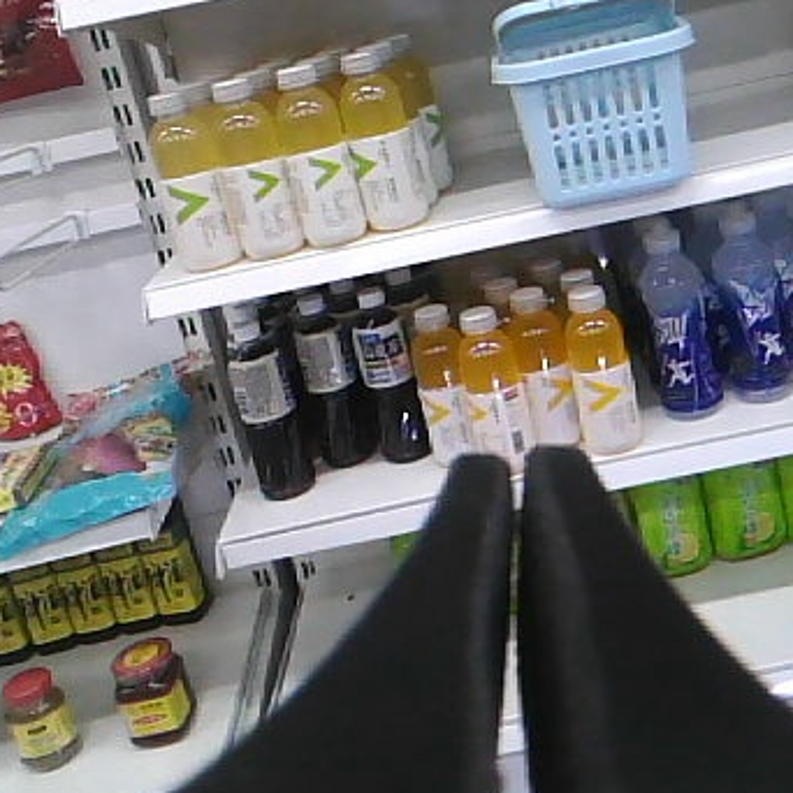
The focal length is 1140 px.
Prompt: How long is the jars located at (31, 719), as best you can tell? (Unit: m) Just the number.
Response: 0.12

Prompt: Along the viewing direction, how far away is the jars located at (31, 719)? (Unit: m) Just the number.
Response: 1.31

